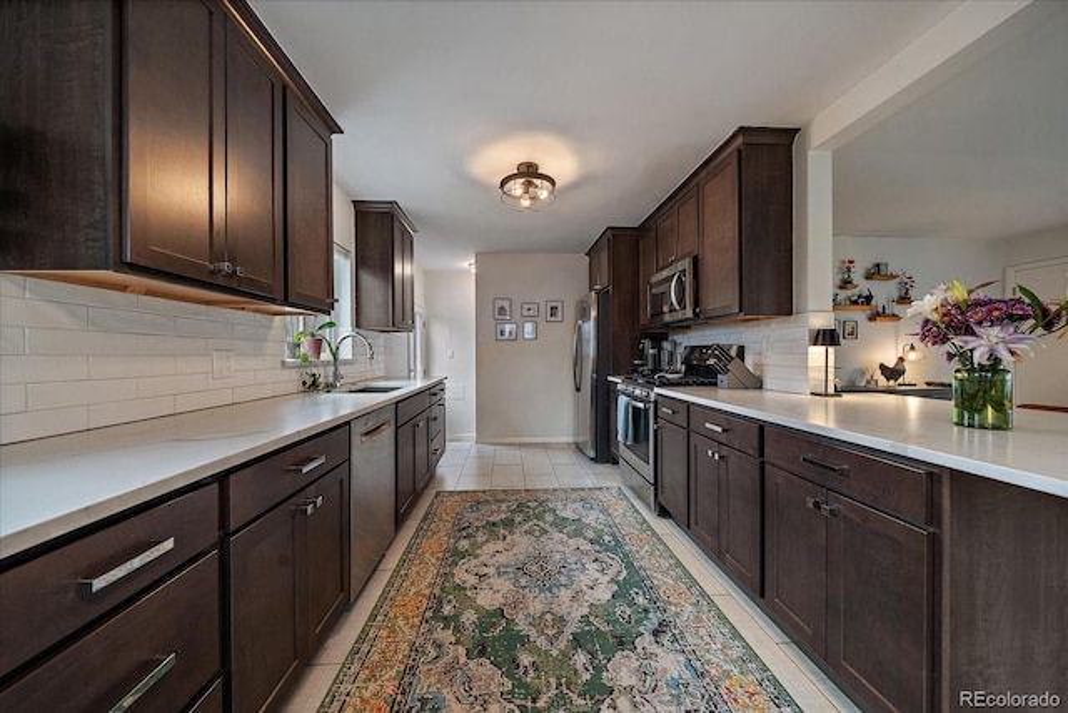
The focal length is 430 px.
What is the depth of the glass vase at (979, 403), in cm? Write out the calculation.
Opposite edges: (952, 399), (1013, 399)
Real span ≈ 19.2 cm
Span in pixels = 1013 - 952 = 61 px
Distance = focal length × real span / span in pixels = 430 × 19.2 / 61 = 135.3 cm
